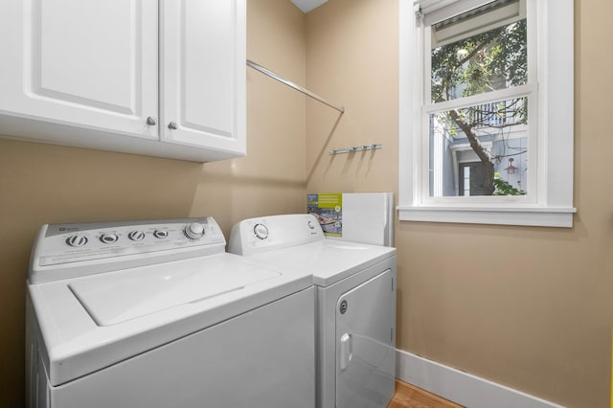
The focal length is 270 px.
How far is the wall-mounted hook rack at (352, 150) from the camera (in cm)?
192.7
